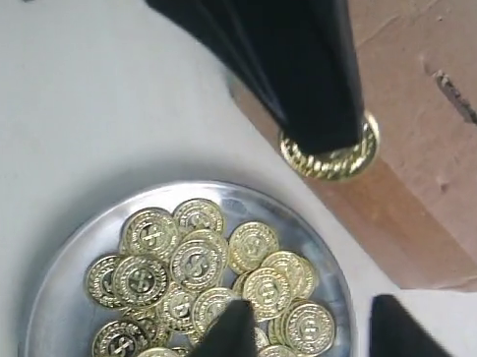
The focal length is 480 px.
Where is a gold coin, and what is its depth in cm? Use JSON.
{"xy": [268, 290], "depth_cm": 32.5}
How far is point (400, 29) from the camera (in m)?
0.282
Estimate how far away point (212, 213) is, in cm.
32.6
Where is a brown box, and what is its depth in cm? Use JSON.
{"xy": [457, 200], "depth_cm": 27.1}
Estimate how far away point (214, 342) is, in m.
0.094
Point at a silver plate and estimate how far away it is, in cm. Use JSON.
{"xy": [64, 320], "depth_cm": 28.8}
